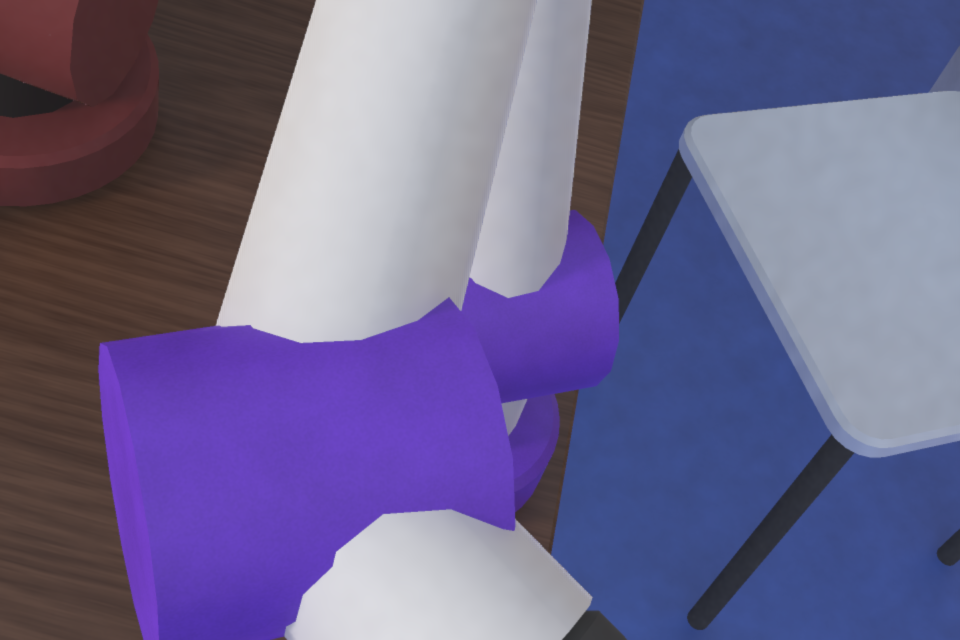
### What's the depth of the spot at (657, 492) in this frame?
171.5 centimetres

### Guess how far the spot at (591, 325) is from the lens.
51.0 centimetres

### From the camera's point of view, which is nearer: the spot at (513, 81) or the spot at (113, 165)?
the spot at (513, 81)

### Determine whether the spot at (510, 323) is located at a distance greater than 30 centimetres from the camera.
yes

